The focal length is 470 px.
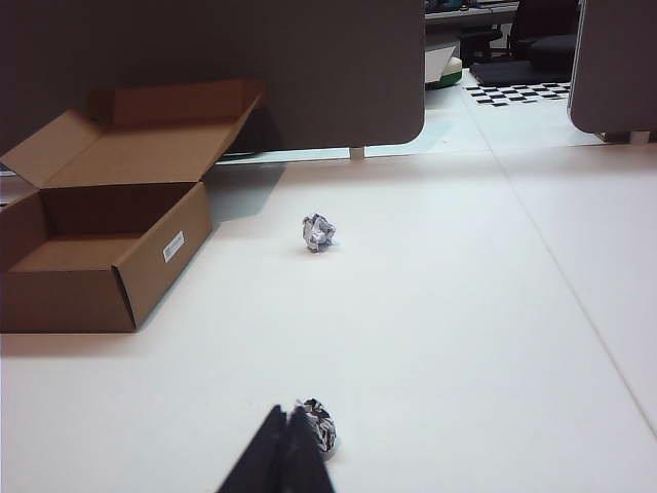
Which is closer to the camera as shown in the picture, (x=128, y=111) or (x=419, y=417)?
(x=419, y=417)

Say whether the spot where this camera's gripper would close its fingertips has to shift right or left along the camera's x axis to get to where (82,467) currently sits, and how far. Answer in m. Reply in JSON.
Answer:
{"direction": "left", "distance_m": 0.139}

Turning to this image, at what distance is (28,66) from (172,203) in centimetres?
39.9

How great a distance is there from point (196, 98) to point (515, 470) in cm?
61.0

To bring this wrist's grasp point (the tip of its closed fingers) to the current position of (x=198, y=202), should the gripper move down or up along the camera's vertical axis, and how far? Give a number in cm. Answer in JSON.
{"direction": "up", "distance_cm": 8.2}

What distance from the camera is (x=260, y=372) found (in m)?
0.33

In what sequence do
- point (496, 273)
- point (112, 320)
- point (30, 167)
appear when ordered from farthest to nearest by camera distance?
point (30, 167)
point (496, 273)
point (112, 320)

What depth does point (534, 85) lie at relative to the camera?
1061mm

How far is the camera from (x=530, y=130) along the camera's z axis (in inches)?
30.30

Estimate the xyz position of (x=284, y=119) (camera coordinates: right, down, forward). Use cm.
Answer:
(-7.5, -18.9, 70.4)

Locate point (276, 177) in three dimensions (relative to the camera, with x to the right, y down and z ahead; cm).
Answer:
(-8.5, -10.0, 68.5)

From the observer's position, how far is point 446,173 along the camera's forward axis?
63.9cm

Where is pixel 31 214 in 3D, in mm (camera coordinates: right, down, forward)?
(-346, -35, 535)

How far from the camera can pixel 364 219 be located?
534 millimetres

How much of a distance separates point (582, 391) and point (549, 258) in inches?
6.40

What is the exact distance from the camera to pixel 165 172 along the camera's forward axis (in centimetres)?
54.7

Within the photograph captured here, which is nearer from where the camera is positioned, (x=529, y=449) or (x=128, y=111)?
(x=529, y=449)

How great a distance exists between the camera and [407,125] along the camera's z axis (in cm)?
68.8

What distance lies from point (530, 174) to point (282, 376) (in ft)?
1.46

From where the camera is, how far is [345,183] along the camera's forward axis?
636 millimetres

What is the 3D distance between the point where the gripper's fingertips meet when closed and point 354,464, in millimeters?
187

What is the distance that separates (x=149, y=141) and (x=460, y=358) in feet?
1.63

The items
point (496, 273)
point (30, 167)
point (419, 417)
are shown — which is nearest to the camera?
point (419, 417)

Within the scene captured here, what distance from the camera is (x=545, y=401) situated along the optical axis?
0.946ft

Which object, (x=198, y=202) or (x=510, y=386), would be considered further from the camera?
(x=198, y=202)

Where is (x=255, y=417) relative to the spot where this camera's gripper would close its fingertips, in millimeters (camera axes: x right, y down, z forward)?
(-41, 72, 201)

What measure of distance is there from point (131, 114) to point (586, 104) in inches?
25.55
